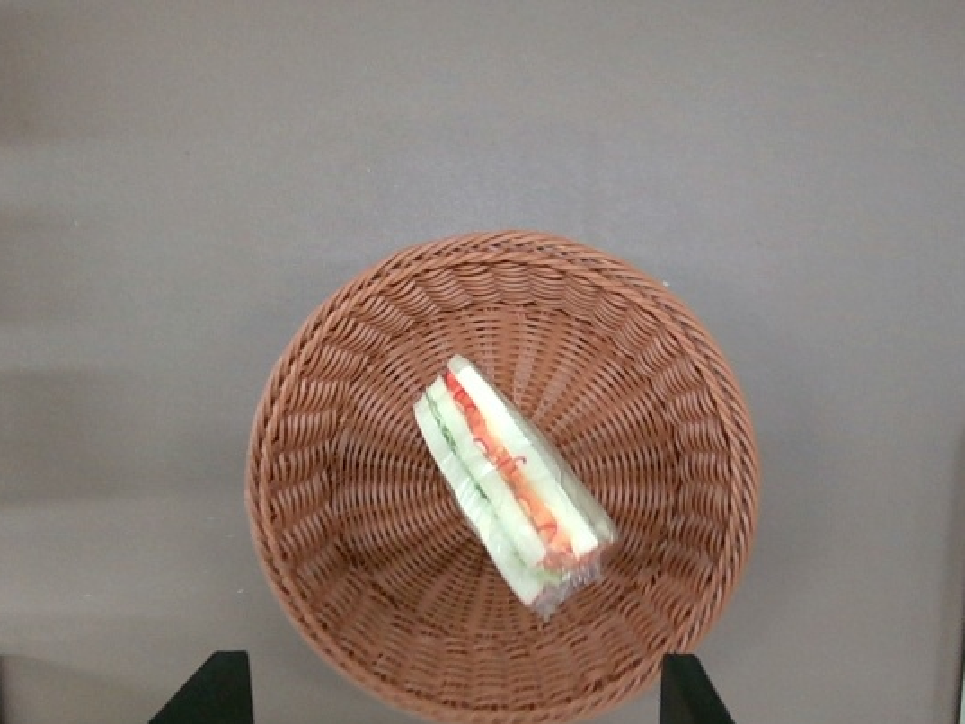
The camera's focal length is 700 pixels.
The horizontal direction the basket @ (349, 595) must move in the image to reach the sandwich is right.
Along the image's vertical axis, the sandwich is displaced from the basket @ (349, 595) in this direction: up.
